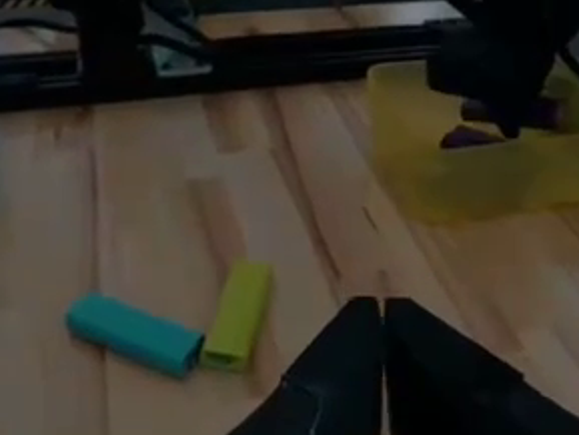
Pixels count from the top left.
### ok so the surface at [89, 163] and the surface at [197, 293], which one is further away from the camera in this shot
the surface at [89, 163]

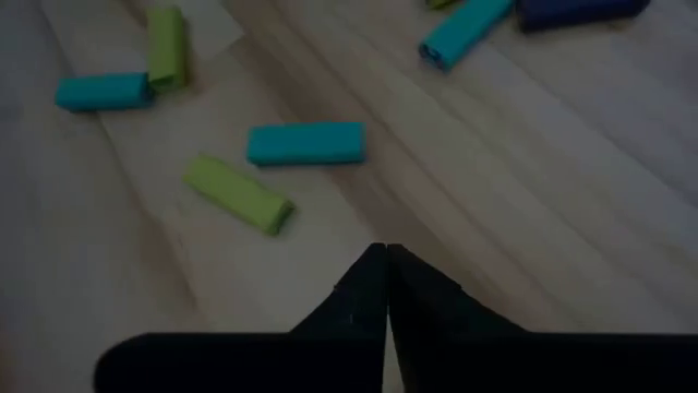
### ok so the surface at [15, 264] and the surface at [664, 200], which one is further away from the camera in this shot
the surface at [15, 264]

